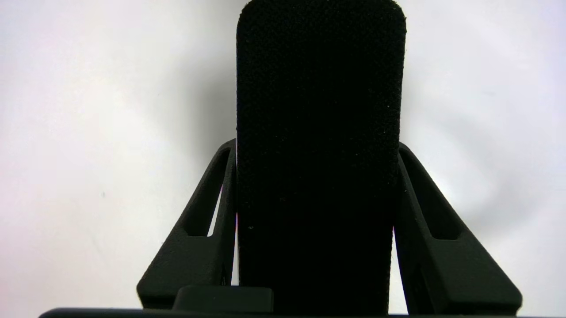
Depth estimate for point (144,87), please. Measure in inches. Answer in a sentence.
From the lens, point (144,87) is about 6.4 in away.

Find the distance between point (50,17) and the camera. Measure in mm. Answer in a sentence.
From the lens, point (50,17) is about 159 mm away.

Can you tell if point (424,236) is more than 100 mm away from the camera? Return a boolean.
false

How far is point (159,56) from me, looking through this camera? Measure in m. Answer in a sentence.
From the lens, point (159,56) is about 0.161 m away.

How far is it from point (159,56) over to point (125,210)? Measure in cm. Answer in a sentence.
Between point (159,56) and point (125,210), the distance is 9.1 cm.

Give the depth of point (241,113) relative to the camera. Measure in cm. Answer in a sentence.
The range from the camera to point (241,113) is 9.4 cm.

